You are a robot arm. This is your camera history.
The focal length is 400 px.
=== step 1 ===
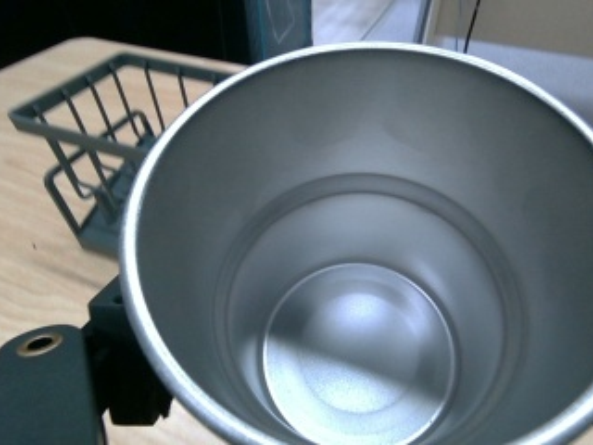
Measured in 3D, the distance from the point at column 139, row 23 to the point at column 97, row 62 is 95.0 cm.
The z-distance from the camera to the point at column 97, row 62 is 52.3 cm.
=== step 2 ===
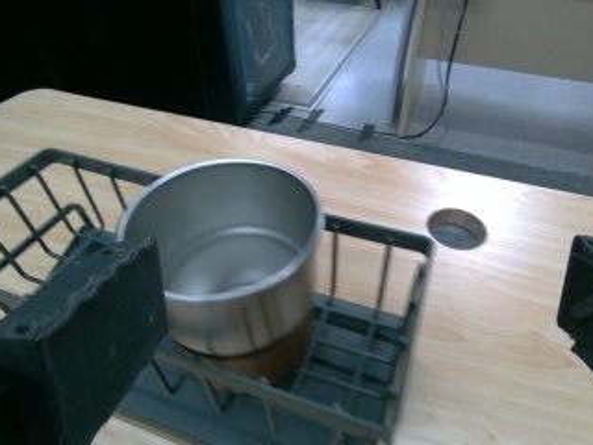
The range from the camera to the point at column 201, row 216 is 19.7 cm.
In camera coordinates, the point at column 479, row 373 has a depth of 23.9 cm.
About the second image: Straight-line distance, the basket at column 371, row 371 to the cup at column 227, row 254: 10.0 cm.
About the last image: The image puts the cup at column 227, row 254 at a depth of 20.6 cm.
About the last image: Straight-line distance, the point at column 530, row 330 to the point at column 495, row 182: 16.6 cm.
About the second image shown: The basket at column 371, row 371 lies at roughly 21.6 cm from the camera.
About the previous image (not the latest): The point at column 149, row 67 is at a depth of 27.6 cm.
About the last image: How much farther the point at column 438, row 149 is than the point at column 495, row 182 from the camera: 125.0 cm.
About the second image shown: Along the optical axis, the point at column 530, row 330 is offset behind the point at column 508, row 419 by 3.9 cm.
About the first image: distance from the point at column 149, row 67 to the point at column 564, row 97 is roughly 208.5 cm
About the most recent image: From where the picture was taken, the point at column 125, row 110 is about 49.9 cm away.
